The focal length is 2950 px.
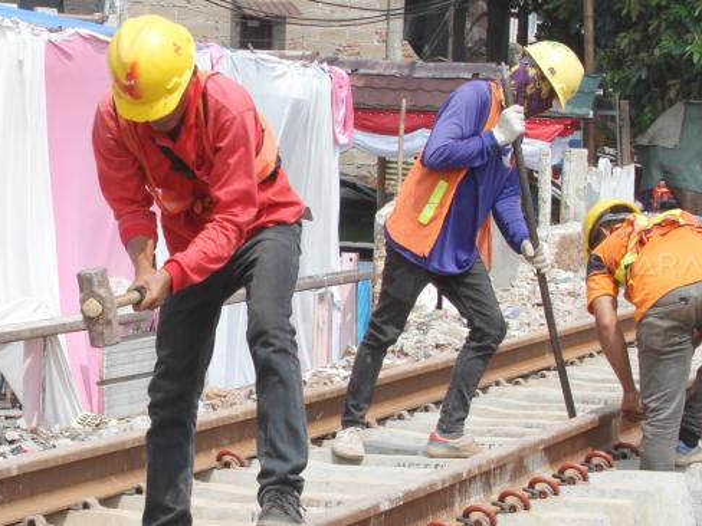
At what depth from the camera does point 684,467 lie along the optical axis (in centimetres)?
1465

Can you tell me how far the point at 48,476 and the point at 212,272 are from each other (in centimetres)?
276

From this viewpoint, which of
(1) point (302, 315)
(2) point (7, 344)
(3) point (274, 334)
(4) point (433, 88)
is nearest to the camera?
(3) point (274, 334)

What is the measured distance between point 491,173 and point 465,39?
49251mm

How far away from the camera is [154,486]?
10.4 metres

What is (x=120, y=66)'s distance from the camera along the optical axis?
9.33 m

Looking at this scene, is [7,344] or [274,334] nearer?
[274,334]

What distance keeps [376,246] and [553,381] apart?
5886 mm

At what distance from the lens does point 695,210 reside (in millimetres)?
47731

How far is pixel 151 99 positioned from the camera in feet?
30.5

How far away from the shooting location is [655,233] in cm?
1406

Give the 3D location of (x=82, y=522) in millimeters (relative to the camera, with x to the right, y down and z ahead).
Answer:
(-1071, 1037, 11762)

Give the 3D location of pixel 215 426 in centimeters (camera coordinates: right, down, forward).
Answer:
(-64, 77, 1394)

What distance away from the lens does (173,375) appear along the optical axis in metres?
10.3

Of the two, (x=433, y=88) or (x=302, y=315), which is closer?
(x=302, y=315)

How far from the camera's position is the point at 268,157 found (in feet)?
33.1

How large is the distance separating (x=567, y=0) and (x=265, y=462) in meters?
39.0

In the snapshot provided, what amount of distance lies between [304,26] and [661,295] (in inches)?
1705

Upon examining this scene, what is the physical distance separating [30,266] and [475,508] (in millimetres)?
7508

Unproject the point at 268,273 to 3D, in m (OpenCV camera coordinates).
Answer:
(-0.28, 0.04, 9.96)

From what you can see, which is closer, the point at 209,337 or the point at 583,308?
the point at 209,337

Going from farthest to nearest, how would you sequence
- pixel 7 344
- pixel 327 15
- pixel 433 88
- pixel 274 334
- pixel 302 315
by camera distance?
1. pixel 327 15
2. pixel 433 88
3. pixel 302 315
4. pixel 7 344
5. pixel 274 334

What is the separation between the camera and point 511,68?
14808mm
